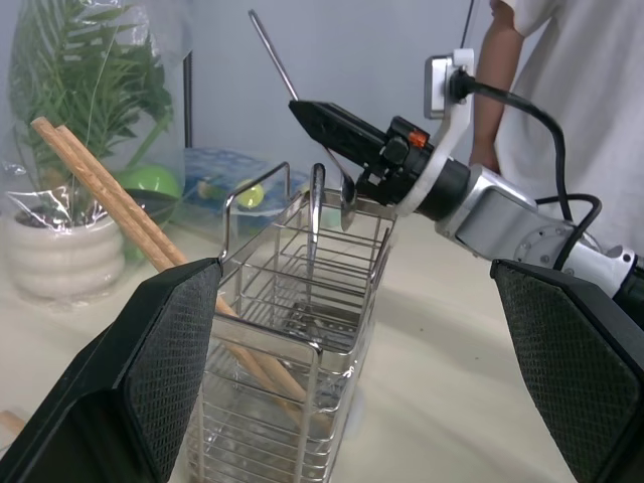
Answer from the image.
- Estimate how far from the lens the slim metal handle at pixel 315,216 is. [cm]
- Around 32.4 centimeters
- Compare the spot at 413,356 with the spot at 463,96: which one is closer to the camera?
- The spot at 463,96
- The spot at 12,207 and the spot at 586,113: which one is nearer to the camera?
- The spot at 12,207
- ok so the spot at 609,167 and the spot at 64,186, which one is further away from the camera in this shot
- The spot at 609,167
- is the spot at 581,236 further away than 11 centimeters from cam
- Yes
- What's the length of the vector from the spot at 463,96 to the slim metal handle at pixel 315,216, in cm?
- Around 14.1 centimeters
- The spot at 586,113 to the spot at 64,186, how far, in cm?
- Around 80.8 centimeters
